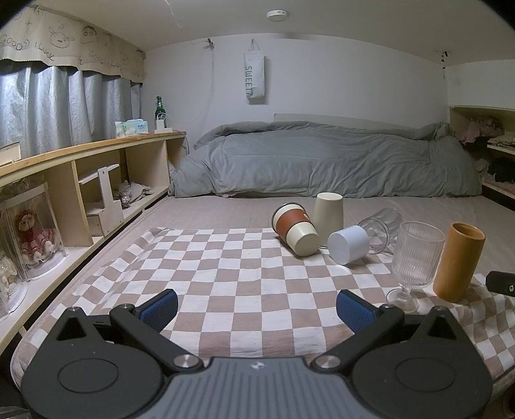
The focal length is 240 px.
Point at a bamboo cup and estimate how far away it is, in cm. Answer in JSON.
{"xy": [459, 261], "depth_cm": 27.1}
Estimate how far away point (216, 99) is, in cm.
130.7
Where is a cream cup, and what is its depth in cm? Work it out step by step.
Location: (328, 214)
Opposite edges: (327, 192), (327, 247)
Size in pixels = 247 - 192 = 55 px
Real size ~ 11.4 cm
Depth = focal length * real size / size in pixels = 240 * 11.4 / 55 = 49.7 cm
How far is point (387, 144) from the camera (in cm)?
119.2
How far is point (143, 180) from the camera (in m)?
1.171
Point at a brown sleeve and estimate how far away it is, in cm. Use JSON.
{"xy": [292, 217], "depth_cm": 48.0}
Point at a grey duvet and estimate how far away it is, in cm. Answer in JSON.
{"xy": [322, 161], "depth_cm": 111.5}
